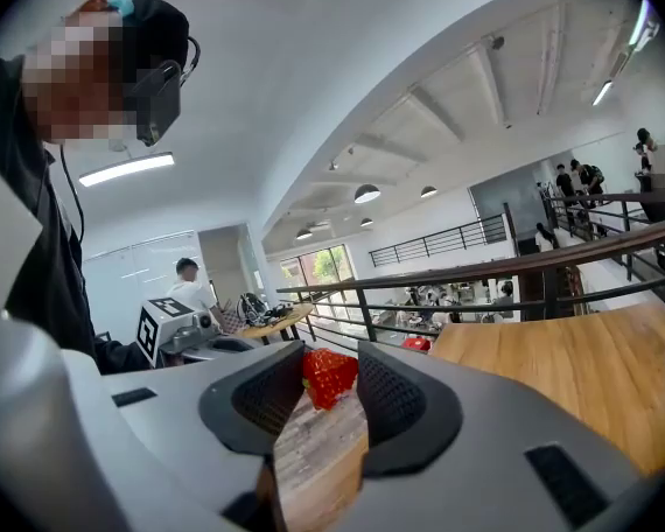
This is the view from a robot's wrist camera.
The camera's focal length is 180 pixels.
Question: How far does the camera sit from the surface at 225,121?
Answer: About 1662 mm.

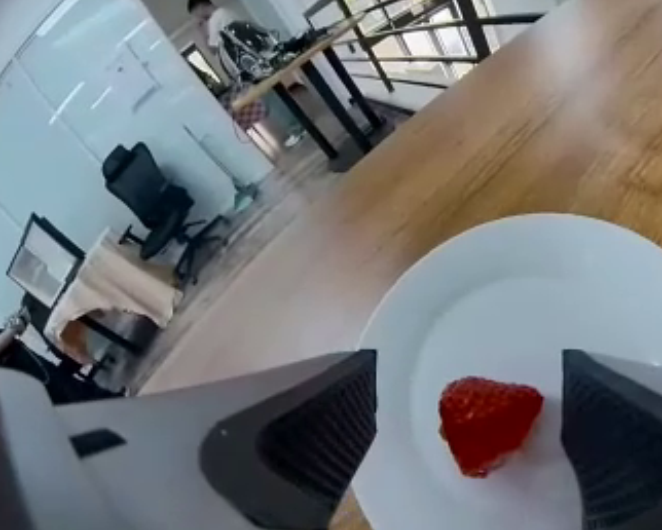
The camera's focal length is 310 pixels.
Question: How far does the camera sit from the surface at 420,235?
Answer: About 201 mm.

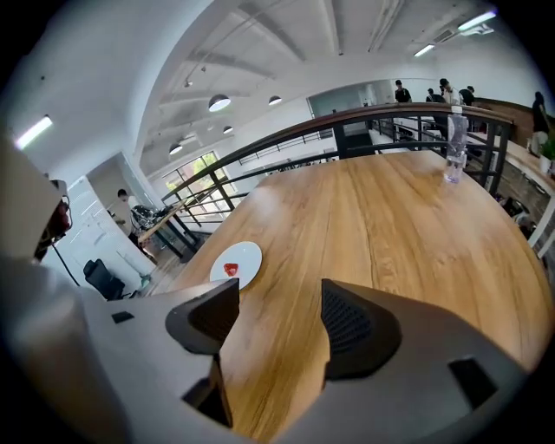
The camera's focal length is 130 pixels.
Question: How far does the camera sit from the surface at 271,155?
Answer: About 5691 mm.

